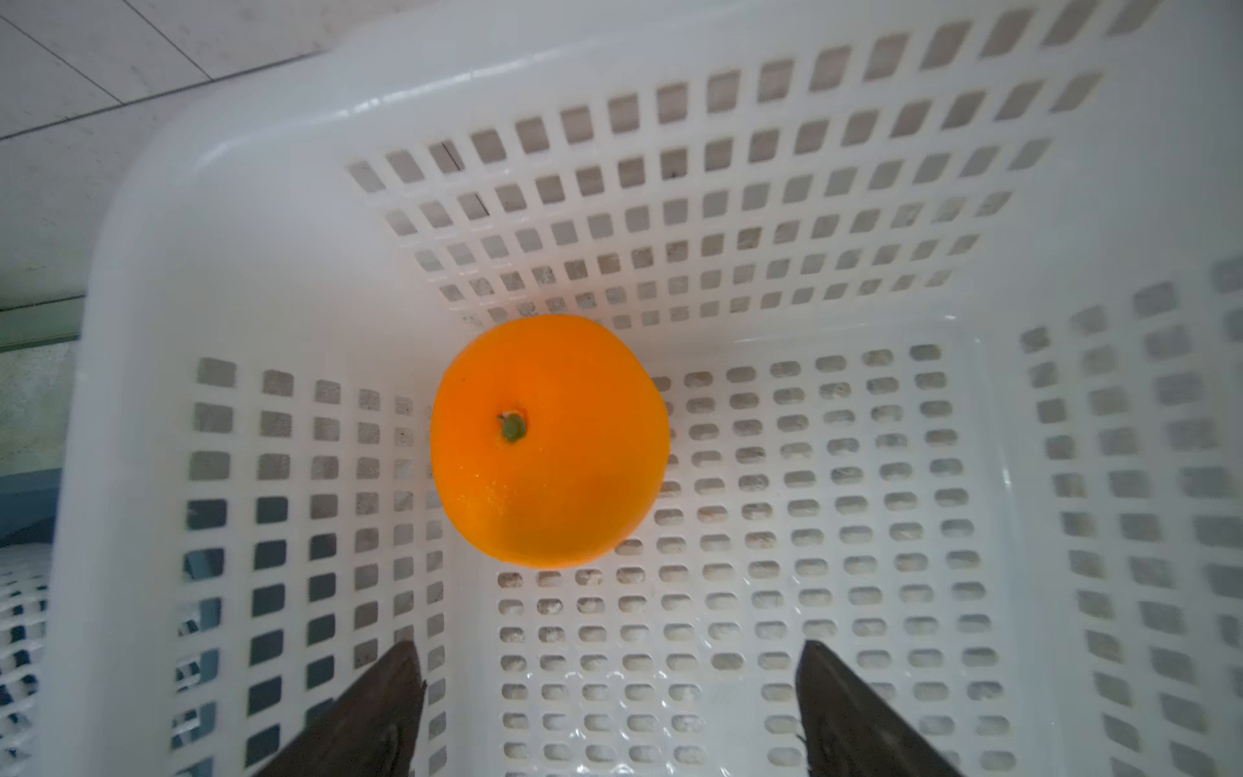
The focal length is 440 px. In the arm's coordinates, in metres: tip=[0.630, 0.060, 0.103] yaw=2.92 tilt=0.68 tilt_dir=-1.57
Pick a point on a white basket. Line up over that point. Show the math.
White basket: pixel (891, 217)
Where the gripper would land: (638, 592)
Gap right in the image ≈ 0.077 m
Gap up in the image ≈ 0.107 m
Image right, in the arm's axes = (cos(yaw), sin(yaw)) = (cos(2.92), sin(2.92)) = (-0.976, 0.220)
Image up, in the arm's axes = (-sin(yaw), cos(yaw)) = (-0.220, -0.976)
Move = gap right · image right + gap up · image up = 0.077 · (-0.976, 0.220) + 0.107 · (-0.220, -0.976) = (-0.099, -0.087) m
Target = tip + move = (0.630, 0.060) + (-0.099, -0.087) = (0.531, -0.027) m
Length of the move = √((-0.099)² + (-0.087)²) = 0.132 m
Already lined up (within 0.02 m)? 0.132 ≥ 0.02, so no
